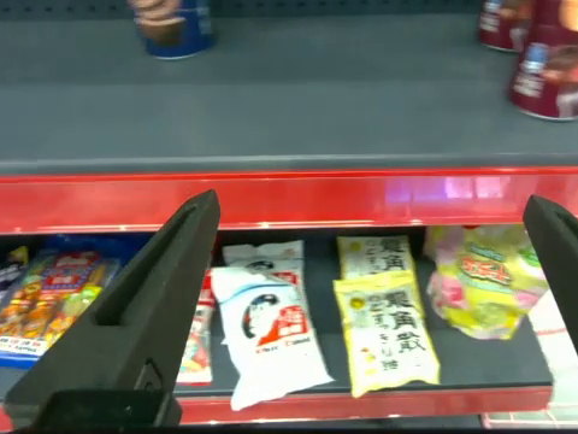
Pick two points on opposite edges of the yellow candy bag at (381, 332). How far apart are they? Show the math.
Actual size ≈ 11.9 cm
Endpoints: (345, 339), (424, 326)
Size in pixels = √((424 - 345)² + (339 - 326)²) = 80 px
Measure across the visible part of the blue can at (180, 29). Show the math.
Actual size ≈ 6.3 cm
Endpoints: (139, 29), (211, 29)
Size in pixels = 211 - 139 = 72 px
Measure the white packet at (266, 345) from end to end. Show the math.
Actual size ≈ 19.0 cm
Endpoints: (243, 267), (282, 396)
Size in pixels = √((282 - 243)² + (396 - 267)²) = 135 px
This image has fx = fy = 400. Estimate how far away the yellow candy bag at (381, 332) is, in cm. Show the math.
Distance = focal length × actual size / size in pixels = 400 × 11.9 / 80 = 59.5 cm
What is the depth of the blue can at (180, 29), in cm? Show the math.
Distance = focal length × actual size / size in pixels = 400 × 6.3 / 72 = 35.0 cm
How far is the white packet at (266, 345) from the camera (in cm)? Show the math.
Distance = focal length × actual size / size in pixels = 400 × 19.0 / 135 = 56.3 cm
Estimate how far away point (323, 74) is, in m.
0.351
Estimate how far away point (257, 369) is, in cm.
53.0
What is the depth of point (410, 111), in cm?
30.1
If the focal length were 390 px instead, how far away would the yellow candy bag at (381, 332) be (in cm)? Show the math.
Distance = focal length × actual size / size in pixels = 390 × 11.9 / 80 = 58.0 cm
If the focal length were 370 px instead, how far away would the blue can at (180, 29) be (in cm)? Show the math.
Distance = focal length × actual size / size in pixels = 370 × 6.3 / 72 = 32.4 cm
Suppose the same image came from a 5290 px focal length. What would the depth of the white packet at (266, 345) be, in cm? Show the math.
Distance = focal length × actual size / size in pixels = 5290 × 19.0 / 135 = 744.5 cm
